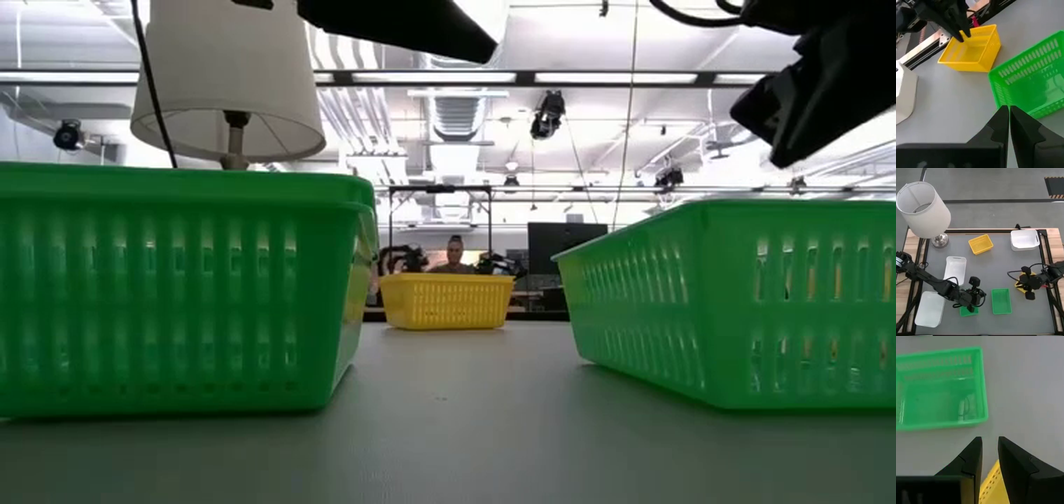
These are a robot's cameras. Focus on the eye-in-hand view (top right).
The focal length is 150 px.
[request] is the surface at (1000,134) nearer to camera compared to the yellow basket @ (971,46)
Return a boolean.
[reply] True
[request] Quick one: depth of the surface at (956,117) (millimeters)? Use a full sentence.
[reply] Seen from the camera, the surface at (956,117) lies at a depth of 345 mm.
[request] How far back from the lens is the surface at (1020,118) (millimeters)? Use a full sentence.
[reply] The surface at (1020,118) has a depth from the camera of 80 mm.
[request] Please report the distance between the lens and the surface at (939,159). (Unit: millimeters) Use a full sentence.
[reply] The surface at (939,159) appears at a camera distance of 36 mm.
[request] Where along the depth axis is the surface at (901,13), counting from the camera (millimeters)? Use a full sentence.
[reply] The scene depth at the surface at (901,13) is 252 mm.
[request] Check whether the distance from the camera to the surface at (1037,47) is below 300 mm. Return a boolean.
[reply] True
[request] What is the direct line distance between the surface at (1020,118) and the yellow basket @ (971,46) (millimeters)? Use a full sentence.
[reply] The vector from the surface at (1020,118) to the yellow basket @ (971,46) has a length of 402 mm.
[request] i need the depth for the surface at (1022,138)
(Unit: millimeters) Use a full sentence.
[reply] The surface at (1022,138) lies at roughly 70 mm from the camera.
